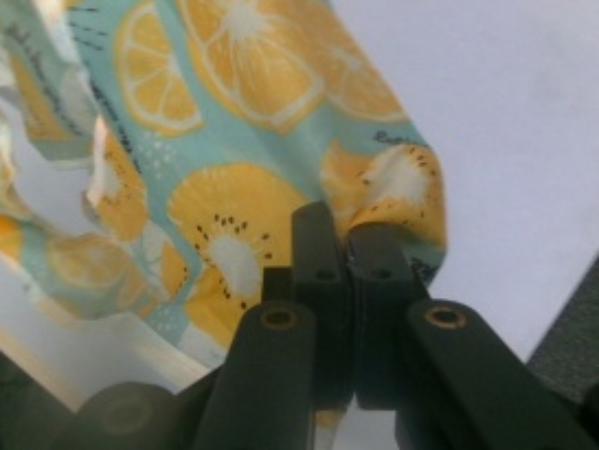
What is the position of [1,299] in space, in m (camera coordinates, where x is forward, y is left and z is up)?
(0.387, 0.245, -0.061)

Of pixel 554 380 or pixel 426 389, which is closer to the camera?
pixel 426 389

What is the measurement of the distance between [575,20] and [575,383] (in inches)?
34.54

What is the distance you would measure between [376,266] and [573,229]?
0.331 m

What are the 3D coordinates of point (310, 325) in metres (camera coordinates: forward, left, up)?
(0.070, -0.002, -0.015)

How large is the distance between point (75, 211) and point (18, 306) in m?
0.091

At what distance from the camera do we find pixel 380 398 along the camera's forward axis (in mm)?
83

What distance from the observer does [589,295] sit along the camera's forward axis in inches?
39.45

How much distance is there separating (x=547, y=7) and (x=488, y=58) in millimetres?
60

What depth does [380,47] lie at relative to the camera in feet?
1.227

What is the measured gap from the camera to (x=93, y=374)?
37.7 centimetres

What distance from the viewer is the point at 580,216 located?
354 mm

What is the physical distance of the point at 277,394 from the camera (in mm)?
57

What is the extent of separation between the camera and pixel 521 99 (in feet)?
1.191

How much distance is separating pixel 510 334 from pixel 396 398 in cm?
31.0

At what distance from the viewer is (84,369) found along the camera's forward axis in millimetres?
377

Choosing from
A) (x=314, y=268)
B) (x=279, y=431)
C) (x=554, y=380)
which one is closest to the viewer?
(x=279, y=431)

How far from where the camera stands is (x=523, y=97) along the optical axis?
1.191 feet

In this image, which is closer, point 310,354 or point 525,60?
point 310,354

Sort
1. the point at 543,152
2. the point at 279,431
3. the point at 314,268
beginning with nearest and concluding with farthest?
1. the point at 279,431
2. the point at 314,268
3. the point at 543,152

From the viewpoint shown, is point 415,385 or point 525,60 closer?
point 415,385

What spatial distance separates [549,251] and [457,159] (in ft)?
0.313

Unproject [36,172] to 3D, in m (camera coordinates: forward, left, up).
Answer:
(0.388, 0.218, 0.044)
